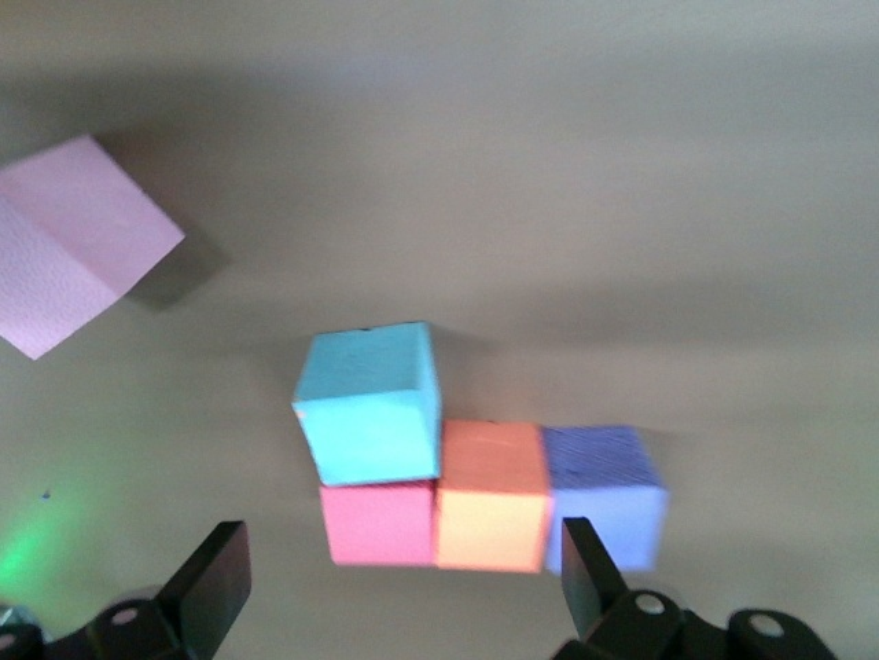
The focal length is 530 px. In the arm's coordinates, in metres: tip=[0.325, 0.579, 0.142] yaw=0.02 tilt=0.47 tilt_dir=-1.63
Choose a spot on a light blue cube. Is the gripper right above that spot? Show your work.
Light blue cube: pixel (368, 402)
Going straight down, the gripper lands at: (430, 294)
Offset right in the picture: about -0.025 m
Offset up in the picture: about -0.023 m
Picture right, in the arm's axes = (cos(yaw), sin(yaw)) = (cos(0.02), sin(0.02)) = (1.000, 0.020)
Picture up, in the arm's axes = (-sin(yaw), cos(yaw)) = (-0.020, 1.000)
Move = offset right * picture right + offset up * picture up = -0.025 * (1.000, 0.020) + (-0.023) * (-0.020, 1.000) = (-0.025, -0.024) m
New position = tip + move = (0.325, 0.579) + (-0.025, -0.024) = (0.300, 0.555) m
Distance to move = sqrt((-0.025)^2 + (-0.024)^2) = 0.035 m
Lined up (within 0.02 m)? 0.035 >= 0.02, so no
